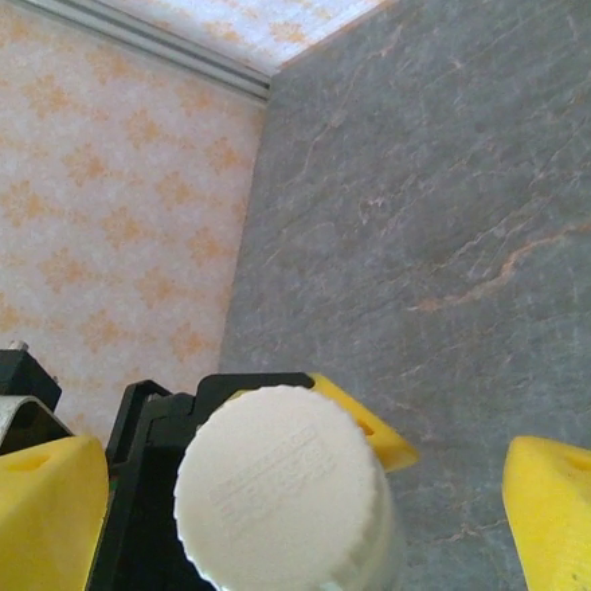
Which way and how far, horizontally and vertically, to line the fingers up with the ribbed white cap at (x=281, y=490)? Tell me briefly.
Just 0.5cm to the left and 0.9cm down.

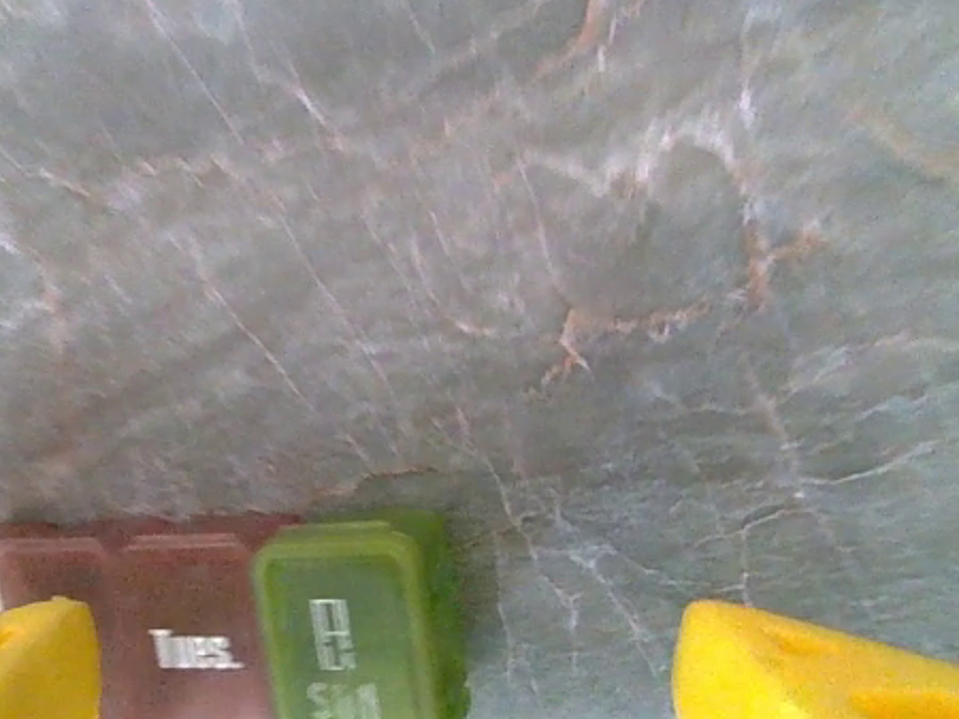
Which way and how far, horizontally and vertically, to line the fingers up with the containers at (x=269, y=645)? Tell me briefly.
Just 1.9cm to the left and 3.4cm down.

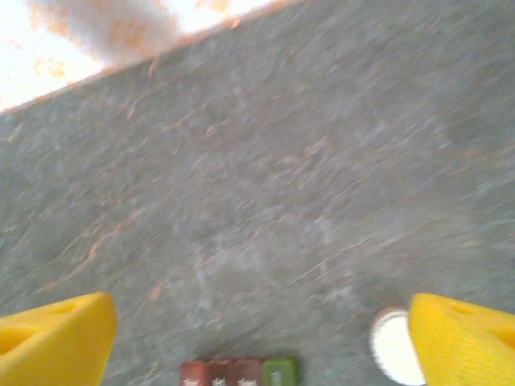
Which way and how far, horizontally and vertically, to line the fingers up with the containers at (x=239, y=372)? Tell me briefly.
Just 2.0cm to the left and 20.7cm down.

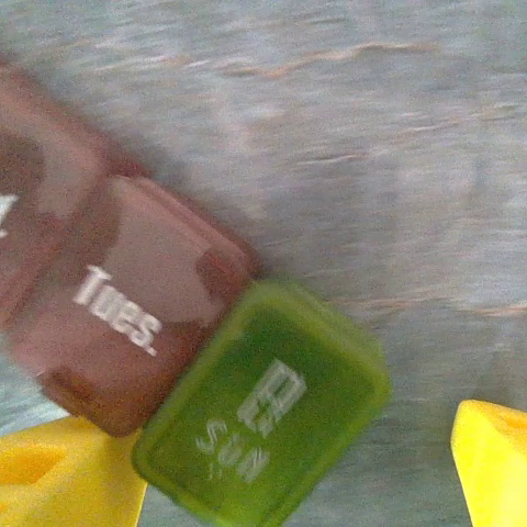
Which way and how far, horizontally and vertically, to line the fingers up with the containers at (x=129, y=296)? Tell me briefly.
Just 2.8cm to the left and 3.8cm up.

